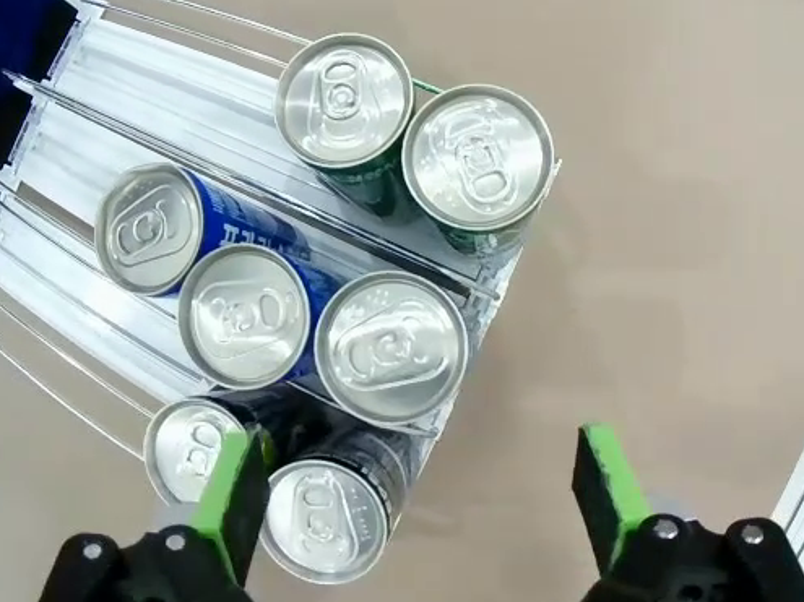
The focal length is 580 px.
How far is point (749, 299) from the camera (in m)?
0.32
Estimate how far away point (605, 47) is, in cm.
34.1
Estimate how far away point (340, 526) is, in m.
0.21
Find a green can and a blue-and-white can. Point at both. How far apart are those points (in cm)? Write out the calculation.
Green can: pixel (345, 98), depth: about 20.5 cm
Blue-and-white can: pixel (250, 305), depth: about 20.0 cm
Gap in the image plane: about 8.2 cm
Depth gap = 20.5 - 20.0 = 0.5 cm
Distance = sqrt(gap in the image plane^2 + depth gap^2) = sqrt(8.2^2 + 0.5^2) = 8.2 cm
